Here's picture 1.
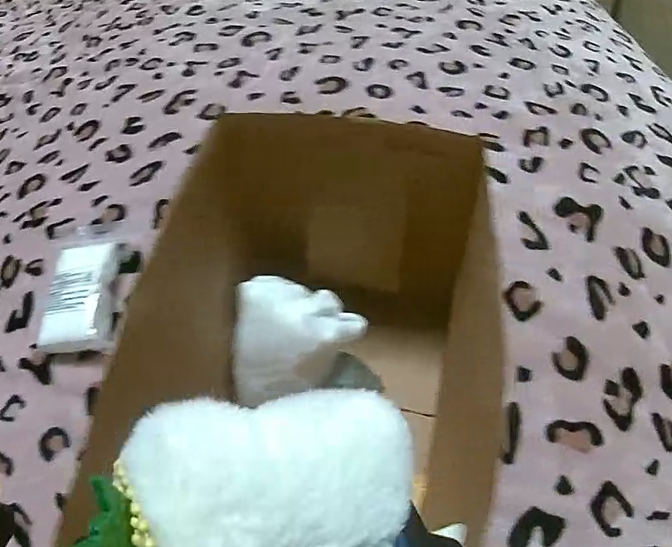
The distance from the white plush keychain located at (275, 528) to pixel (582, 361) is 0.324 metres.
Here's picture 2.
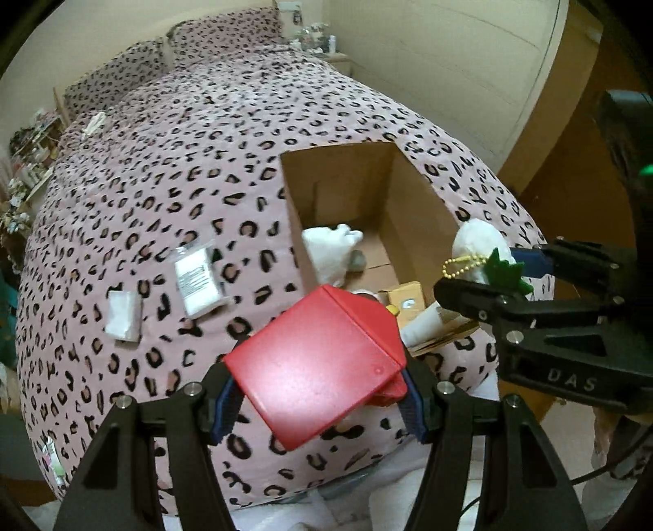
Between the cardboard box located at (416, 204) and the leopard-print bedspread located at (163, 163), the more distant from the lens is the leopard-print bedspread.
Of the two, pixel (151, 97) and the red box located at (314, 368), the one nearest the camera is the red box located at (314, 368).
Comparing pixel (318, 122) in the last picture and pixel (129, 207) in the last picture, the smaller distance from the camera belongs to pixel (129, 207) in the last picture.
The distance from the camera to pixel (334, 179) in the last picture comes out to 0.307 metres.
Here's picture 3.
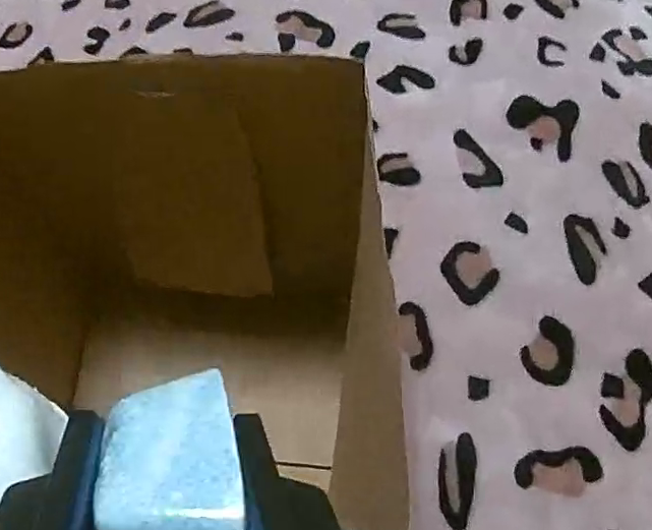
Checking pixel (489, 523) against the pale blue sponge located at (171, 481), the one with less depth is the pale blue sponge located at (171, 481).
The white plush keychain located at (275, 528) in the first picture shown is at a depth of 0.090 metres.
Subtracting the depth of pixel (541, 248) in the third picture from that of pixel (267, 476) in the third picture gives -0.225 metres.
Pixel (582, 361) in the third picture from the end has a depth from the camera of 0.347 metres.
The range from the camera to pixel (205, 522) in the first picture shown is 0.088 metres.
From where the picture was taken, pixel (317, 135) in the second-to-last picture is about 0.520 metres away.
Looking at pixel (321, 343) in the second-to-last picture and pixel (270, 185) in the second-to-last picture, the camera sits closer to pixel (321, 343) in the second-to-last picture.
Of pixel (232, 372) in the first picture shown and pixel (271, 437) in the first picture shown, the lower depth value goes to pixel (271, 437) in the first picture shown.
